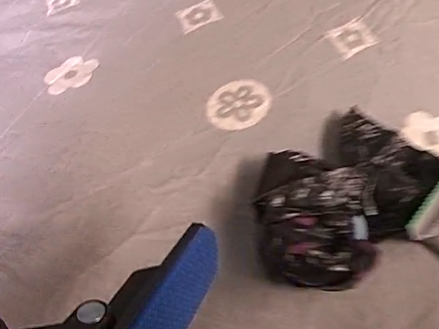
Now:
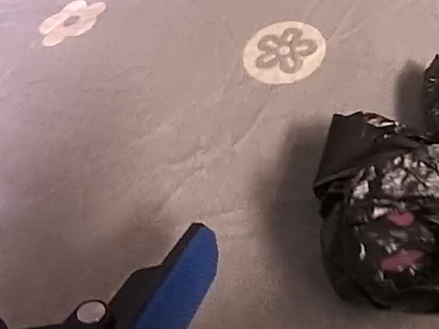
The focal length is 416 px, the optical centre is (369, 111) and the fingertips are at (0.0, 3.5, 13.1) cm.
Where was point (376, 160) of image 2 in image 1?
[293, 183]
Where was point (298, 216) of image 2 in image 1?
[244, 225]
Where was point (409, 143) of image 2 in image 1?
[318, 172]
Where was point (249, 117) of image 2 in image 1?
[210, 154]
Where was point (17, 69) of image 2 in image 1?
[28, 112]
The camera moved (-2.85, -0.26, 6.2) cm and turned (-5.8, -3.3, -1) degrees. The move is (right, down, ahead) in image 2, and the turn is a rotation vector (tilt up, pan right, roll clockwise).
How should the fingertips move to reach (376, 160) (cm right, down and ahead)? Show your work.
Match in image 1: (293, 183)
Lens distortion: small
Without the rotation = (293, 183) rotated by (5.8, 3.3, 1) degrees = (317, 139)
Disparity in x = 317 - 376 = -59 px
Pixels from centre = 317 - 369 = -52 px
Depth = (focal length × move right - pixels from centre × move ahead) / disparity = (416 × (-2.85) - (-52) × 6.2) / (-59) = (-1185.6 - (-322.4)) / (-59) = -863.2 / (-59) = 14.6 cm
Right of the camera = (x - centre x) × depth / focal length = (376 - 369) × 14.6 / 416 = 0.2 cm
Down from the camera = (y - centre y) × depth / focal length = (160 - 111) × 14.6 / 416 = 1.7 cm
Offset = (right, down, depth) - fingertips = (0.2, 1.7, 14.6) - (0.0, 3.5, 13.1) = (0.2, -1.8, 1.5) cm
Between the fingers? no
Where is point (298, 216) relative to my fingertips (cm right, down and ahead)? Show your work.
Match in image 1: (244, 225)
Lens distortion: too large to triangulate
Estimated depth ≈ 16.0 cm
Right of the camera ≈ -2.8 cm
Down from the camera ≈ 4.2 cm
Offset = (right, down, depth) - fingertips = (-2.8, 4.2, 16.0) - (0.0, 3.5, 13.1) = (-2.8, 0.7, 2.9) cm
Between the fingers? no
